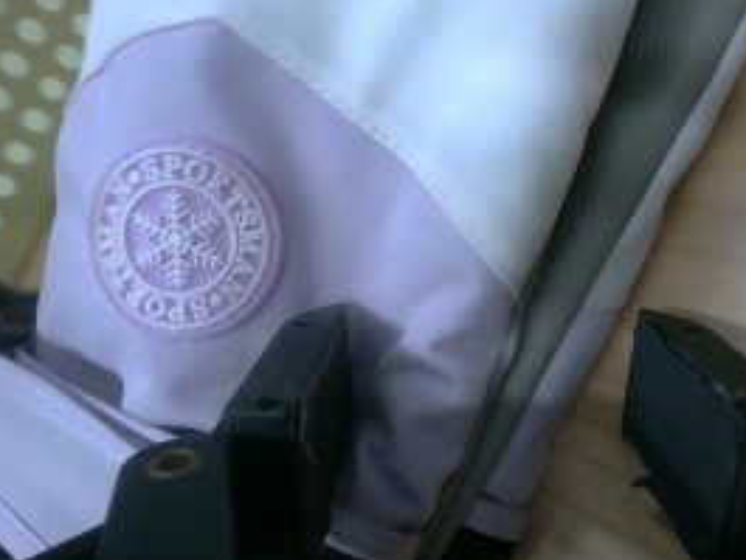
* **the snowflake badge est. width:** 3.0 cm
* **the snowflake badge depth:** 9.4 cm
